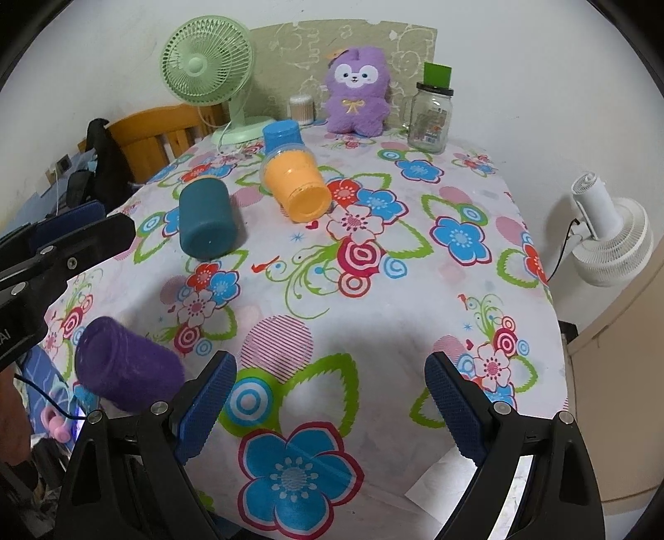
> Say whether the surface at <257, 199> is located less than 50 centimetres from the camera that shot this. (yes/no)
Yes
> Please report the distance between the lens and the surface at <522, 149>.
Approximately 44.6 centimetres
> So how far away from us is the surface at <310, 229> in this picture?
Approximately 28.4 centimetres
> Estimate how far from the lens the surface at <484, 284> is.
Approximately 23.1 centimetres
